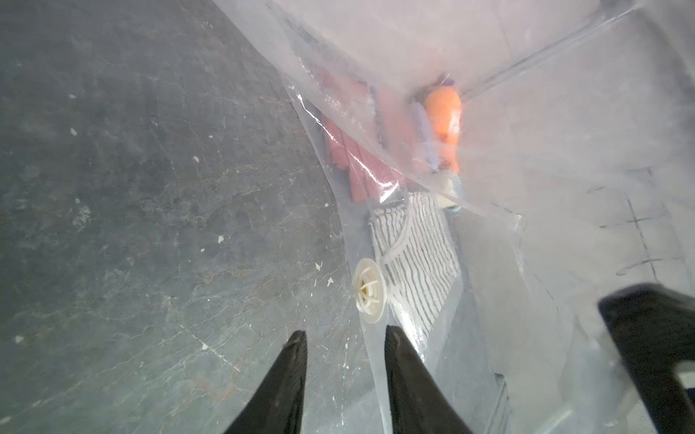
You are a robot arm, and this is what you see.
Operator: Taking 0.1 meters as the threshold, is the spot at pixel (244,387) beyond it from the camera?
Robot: Yes.
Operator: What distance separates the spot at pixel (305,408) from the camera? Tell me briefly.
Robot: 0.231 meters.
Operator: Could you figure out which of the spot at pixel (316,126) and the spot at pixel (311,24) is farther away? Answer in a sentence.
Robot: The spot at pixel (311,24) is further away.
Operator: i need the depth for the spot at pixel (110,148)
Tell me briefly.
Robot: Approximately 0.172 meters.
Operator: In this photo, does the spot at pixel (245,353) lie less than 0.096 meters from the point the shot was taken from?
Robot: No.
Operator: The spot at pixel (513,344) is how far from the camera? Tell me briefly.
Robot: Somewhere near 0.643 meters.
